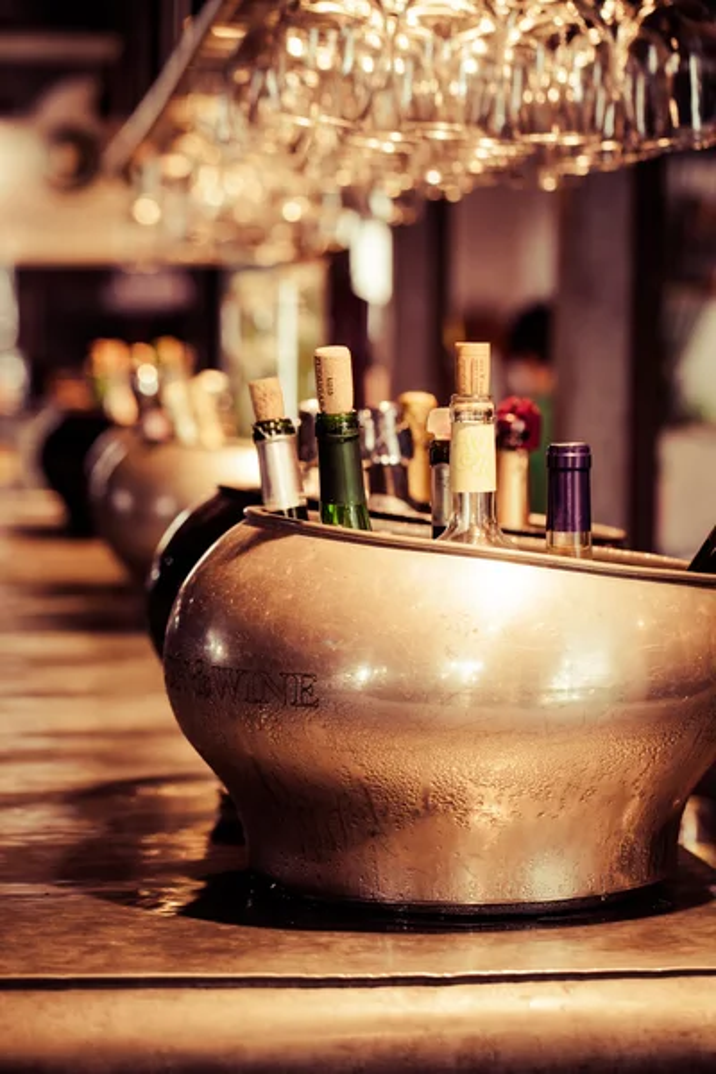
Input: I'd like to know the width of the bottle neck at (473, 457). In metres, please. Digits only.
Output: 0.03
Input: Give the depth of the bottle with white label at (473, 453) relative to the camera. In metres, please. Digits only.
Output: 2.06
